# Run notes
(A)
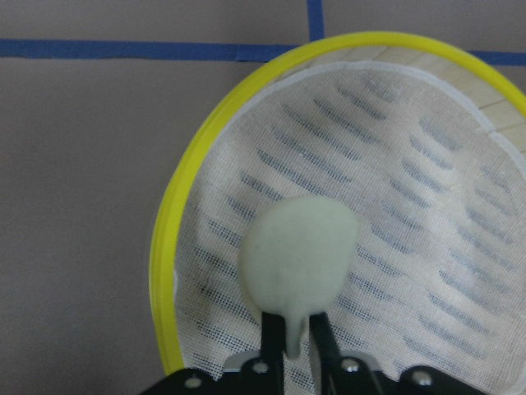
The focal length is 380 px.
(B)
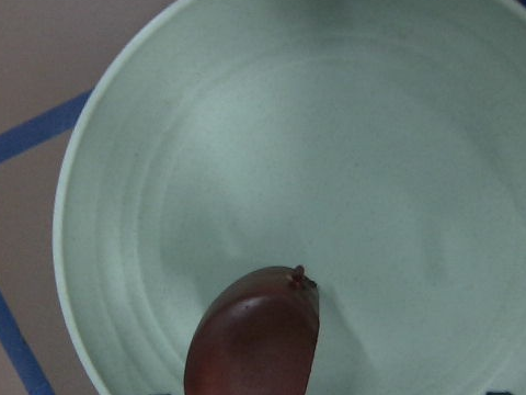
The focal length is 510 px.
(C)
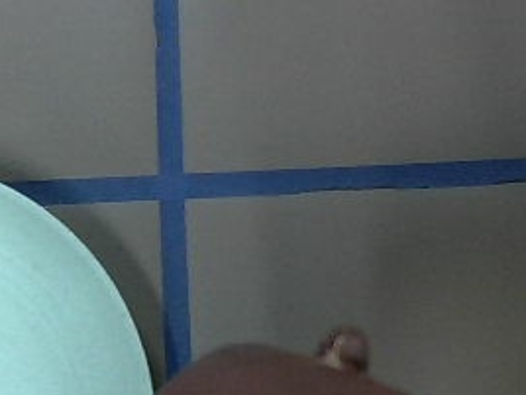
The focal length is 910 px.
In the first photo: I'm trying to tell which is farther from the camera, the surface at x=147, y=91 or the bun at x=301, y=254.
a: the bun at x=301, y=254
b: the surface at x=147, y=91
b
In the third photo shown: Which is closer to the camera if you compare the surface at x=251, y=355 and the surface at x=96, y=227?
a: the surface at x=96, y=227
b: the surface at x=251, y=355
b
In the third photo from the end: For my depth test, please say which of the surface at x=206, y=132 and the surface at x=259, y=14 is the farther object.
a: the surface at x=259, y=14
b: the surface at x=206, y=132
a
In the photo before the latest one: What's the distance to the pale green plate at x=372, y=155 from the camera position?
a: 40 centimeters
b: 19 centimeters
b
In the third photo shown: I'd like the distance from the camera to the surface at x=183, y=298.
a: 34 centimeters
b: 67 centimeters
a
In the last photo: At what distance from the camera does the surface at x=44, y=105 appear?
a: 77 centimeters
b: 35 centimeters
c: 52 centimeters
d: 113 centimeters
b
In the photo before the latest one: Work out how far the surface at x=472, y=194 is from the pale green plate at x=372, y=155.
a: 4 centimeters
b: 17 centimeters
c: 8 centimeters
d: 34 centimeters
a
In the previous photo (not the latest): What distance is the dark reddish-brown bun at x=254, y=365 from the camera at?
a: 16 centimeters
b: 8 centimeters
a
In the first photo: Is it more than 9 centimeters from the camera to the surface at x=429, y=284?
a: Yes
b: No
a
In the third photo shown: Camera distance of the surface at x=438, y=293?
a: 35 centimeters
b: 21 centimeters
a
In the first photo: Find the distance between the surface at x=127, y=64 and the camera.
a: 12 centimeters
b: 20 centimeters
b
